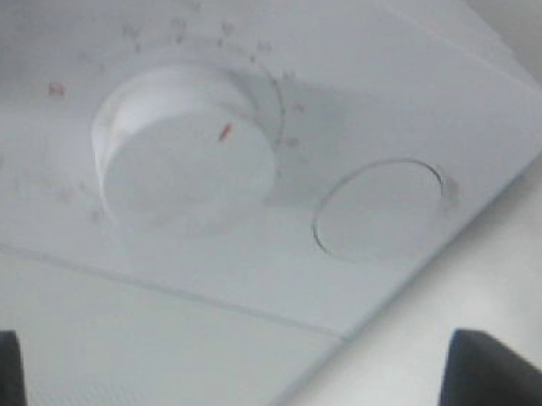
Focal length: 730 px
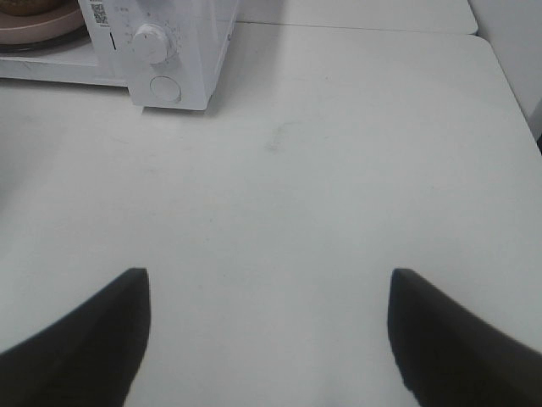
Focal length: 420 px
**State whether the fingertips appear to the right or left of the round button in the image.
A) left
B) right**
B) right

